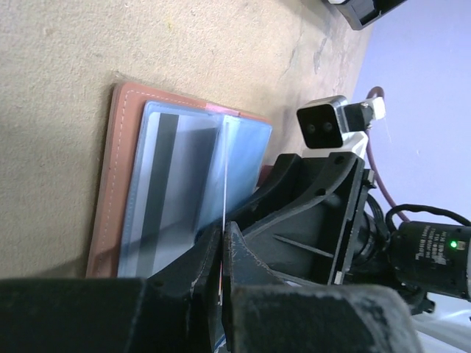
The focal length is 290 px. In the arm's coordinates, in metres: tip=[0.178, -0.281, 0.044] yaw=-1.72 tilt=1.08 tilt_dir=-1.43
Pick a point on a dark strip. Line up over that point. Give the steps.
Dark strip: pixel (169, 120)
Where the gripper would land: (181, 210)
Gap right in the picture ≈ -0.001 m
Gap up in the picture ≈ 0.053 m
Picture right, in the arm's axes = (cos(yaw), sin(yaw)) = (cos(-1.72), sin(-1.72)) = (-0.149, -0.989)
Picture up, in the arm's axes = (-sin(yaw), cos(yaw)) = (0.989, -0.149)
Move = gap right × picture right + gap up × picture up = -0.001 × (-0.149, -0.989) + 0.053 × (0.989, -0.149) = (0.053, -0.007) m
New position = tip + move = (0.178, -0.281) + (0.053, -0.007) = (0.231, -0.288) m
Distance to move = √(0.053² + (-0.007)²) = 0.053 m
Lined up already (within 0.02 m)? 0.053 ≥ 0.02, so no
